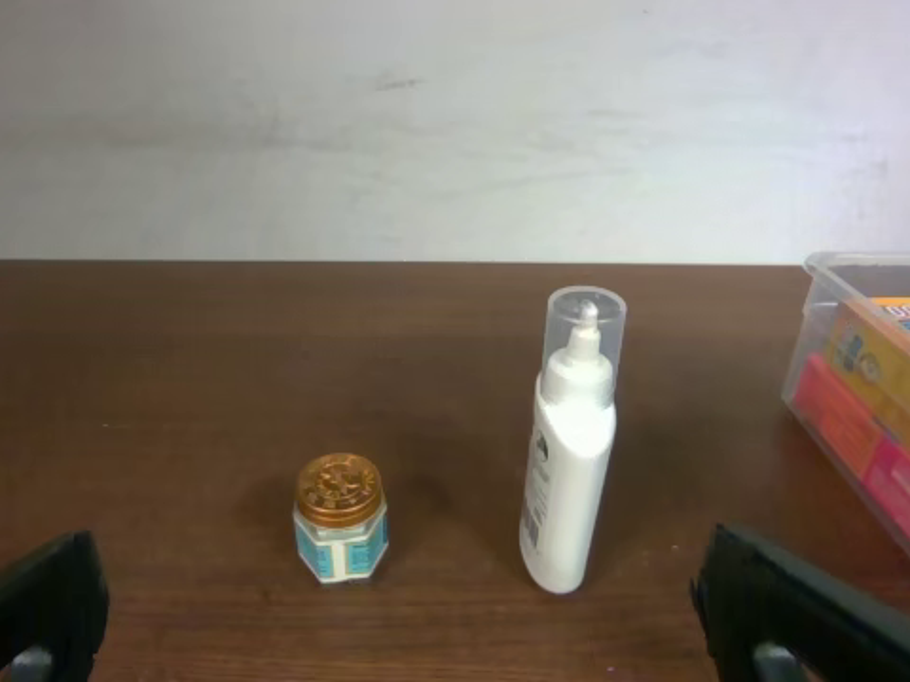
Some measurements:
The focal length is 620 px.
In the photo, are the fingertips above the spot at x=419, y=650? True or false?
true
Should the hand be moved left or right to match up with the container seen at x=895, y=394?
right
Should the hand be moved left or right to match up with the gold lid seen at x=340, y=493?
left
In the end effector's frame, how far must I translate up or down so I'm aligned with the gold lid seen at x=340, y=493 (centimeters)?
10.9 cm down
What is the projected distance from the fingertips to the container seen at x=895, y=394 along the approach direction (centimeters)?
20.0 cm
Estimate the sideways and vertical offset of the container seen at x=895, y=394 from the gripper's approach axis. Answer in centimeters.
25.2 cm to the right, then 9.0 cm down
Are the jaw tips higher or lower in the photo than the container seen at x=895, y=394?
lower
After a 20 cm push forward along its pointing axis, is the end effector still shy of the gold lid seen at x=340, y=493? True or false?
false
